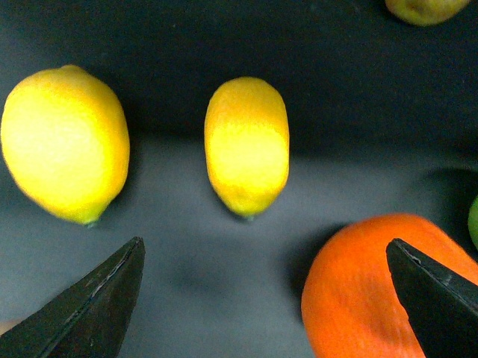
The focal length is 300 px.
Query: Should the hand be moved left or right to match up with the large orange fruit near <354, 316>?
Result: The answer is right.
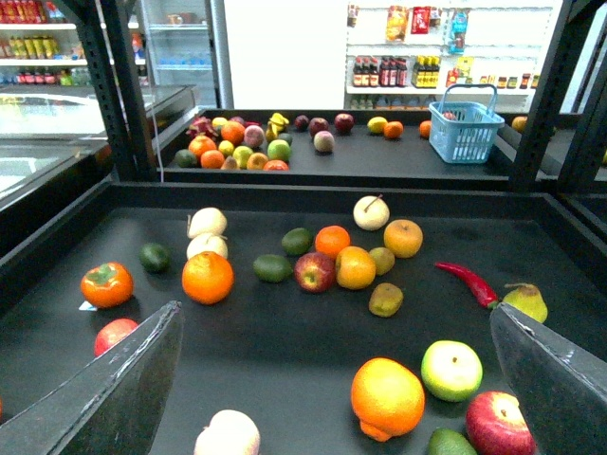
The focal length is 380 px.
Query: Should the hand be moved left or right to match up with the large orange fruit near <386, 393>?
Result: The answer is right.
